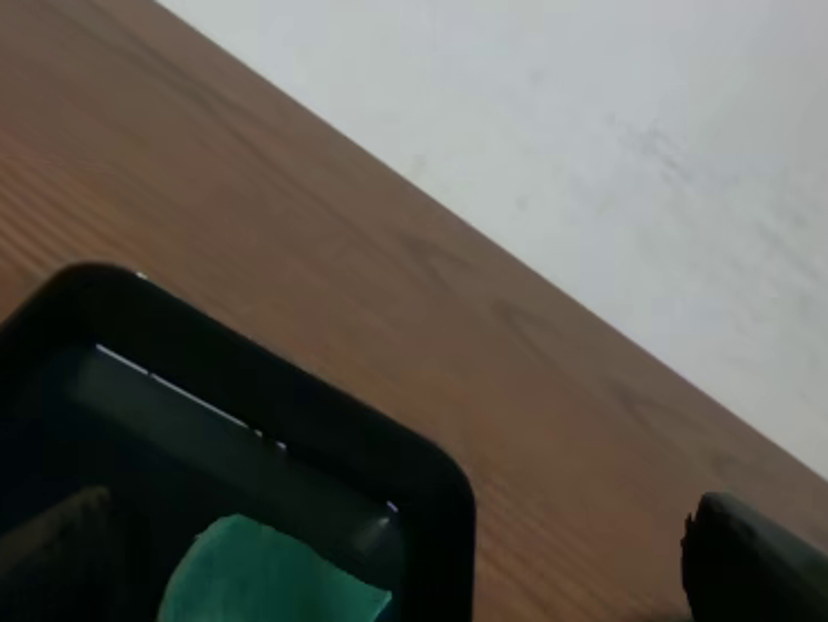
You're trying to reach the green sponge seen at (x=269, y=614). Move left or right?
In the photo, the green sponge seen at (x=269, y=614) is found to the left of the gripper.
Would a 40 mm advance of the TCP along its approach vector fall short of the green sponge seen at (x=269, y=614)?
yes
